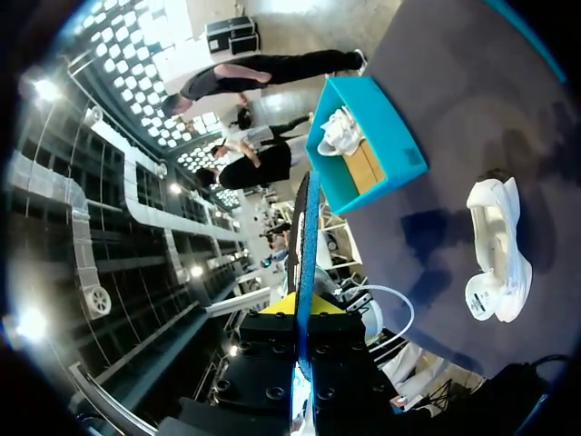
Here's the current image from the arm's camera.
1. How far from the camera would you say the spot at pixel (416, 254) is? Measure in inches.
20.1
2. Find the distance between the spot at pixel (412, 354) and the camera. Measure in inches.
36.7
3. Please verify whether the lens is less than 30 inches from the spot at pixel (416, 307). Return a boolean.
True
